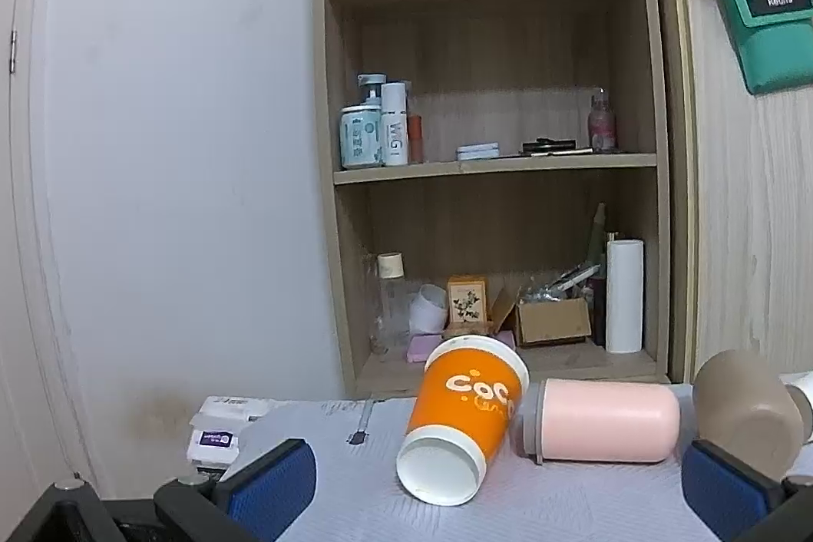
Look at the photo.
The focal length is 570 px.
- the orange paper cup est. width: 6.8 centimeters
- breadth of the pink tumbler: 6.0 centimeters
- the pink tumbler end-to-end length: 11.6 centimeters
